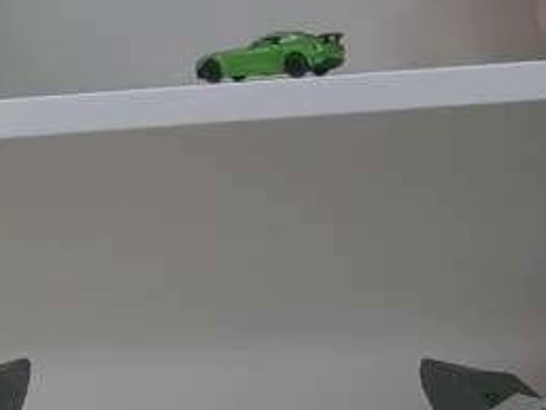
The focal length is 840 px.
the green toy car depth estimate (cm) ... 43.7
